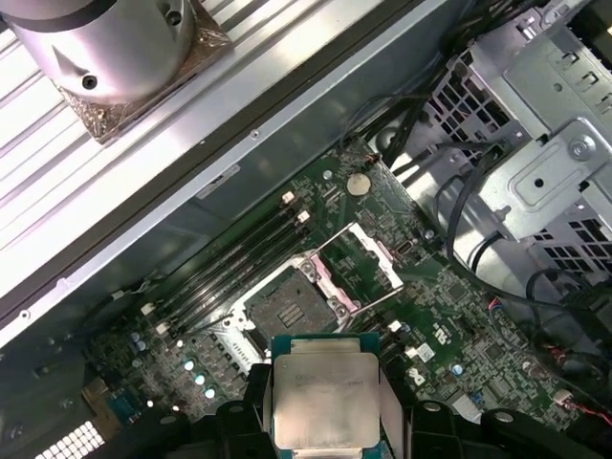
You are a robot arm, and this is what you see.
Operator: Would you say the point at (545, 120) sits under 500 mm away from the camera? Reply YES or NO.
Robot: YES.
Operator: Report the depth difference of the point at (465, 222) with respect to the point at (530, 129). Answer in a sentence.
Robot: Relative to the camera, the point at (465, 222) is deeper than the point at (530, 129) by 90 mm.
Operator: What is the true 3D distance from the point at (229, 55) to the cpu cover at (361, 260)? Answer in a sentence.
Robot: The cpu cover at (361, 260) lies at a distance from the point at (229, 55) of about 232 mm.
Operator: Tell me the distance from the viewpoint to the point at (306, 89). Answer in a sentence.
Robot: Measured from the camera, the point at (306, 89) is 182 mm away.
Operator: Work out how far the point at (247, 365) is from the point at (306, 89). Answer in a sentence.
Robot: The actual distance between the point at (247, 365) and the point at (306, 89) is close to 230 mm.
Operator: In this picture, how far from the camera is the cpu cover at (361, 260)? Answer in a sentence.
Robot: The distance from the camera to the cpu cover at (361, 260) is 323 mm.
